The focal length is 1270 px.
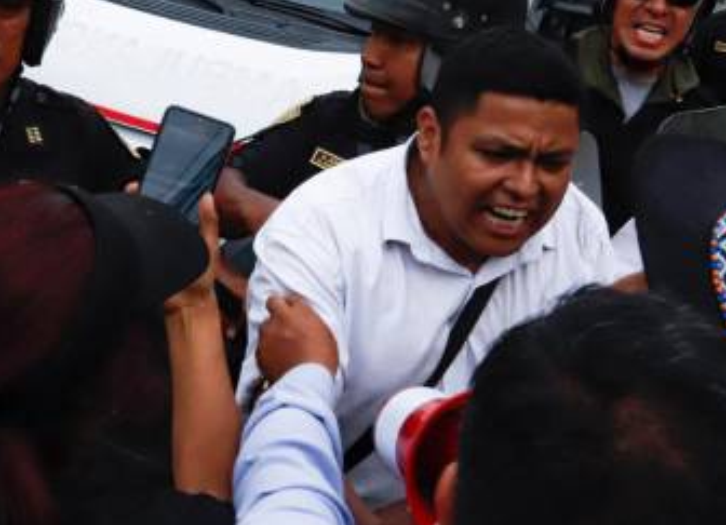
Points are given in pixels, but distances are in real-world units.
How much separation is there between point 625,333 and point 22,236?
1.82ft

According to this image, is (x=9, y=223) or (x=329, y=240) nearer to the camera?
(x=9, y=223)

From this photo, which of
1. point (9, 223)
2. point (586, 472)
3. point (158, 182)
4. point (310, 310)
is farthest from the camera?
point (158, 182)

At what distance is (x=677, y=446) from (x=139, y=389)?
0.55 meters

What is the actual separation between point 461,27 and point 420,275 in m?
1.04

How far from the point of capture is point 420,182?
213 cm

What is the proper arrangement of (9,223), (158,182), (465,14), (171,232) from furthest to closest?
(465,14) → (158,182) → (171,232) → (9,223)

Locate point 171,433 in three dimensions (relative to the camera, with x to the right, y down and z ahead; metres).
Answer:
(-0.23, 0.20, 1.53)

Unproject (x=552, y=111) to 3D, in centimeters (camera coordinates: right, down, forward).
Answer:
(31, -25, 210)

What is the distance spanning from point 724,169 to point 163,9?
279 cm

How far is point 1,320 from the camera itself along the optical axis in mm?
1159

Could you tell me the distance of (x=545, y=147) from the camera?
82.1 inches

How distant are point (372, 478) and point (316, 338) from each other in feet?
1.06

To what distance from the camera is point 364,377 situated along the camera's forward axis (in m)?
2.03

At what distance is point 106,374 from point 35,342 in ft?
0.30

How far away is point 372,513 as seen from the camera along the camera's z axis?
170cm

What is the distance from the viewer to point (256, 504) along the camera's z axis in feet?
4.28

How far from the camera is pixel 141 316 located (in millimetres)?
1290

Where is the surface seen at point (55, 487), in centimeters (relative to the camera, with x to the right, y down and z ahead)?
(-30, 22, 122)

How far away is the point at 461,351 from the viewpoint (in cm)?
208

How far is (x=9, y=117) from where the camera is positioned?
2192 mm

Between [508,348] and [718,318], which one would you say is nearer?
[508,348]
